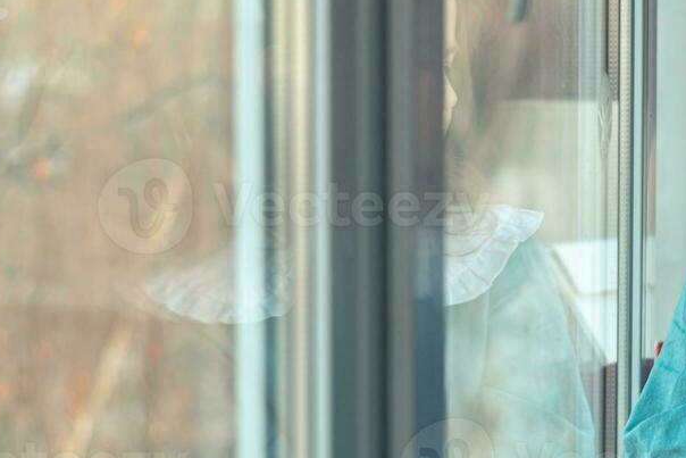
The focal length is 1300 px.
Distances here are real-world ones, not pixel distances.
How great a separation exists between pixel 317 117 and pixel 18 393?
1.01 ft

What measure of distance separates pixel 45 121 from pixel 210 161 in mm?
157

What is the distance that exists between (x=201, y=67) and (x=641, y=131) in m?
0.98

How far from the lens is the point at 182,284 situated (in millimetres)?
967

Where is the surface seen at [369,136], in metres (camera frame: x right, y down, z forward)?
(0.02, -0.07, 1.03)

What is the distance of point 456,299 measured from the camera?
125 centimetres

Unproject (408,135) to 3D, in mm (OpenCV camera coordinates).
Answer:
(53, -74, 1042)

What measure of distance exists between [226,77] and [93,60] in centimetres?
12

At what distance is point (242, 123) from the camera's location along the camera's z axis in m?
1.00

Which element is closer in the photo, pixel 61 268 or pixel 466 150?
pixel 61 268

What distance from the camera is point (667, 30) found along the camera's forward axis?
2.01 m

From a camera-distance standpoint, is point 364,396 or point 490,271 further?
point 490,271

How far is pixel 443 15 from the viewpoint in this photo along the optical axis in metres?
1.08

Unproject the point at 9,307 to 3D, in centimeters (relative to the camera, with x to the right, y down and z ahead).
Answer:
(-20, 5, 83)

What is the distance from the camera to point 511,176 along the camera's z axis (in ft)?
4.75

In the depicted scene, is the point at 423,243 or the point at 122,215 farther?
the point at 423,243

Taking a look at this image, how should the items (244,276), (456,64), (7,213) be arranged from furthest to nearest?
1. (456,64)
2. (244,276)
3. (7,213)

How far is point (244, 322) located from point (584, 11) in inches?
33.6

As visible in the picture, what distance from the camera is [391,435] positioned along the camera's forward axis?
1062 mm

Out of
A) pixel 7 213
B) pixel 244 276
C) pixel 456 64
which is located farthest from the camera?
pixel 456 64

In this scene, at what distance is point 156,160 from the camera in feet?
3.10

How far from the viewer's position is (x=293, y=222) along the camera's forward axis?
1008 mm

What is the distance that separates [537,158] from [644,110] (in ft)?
1.12
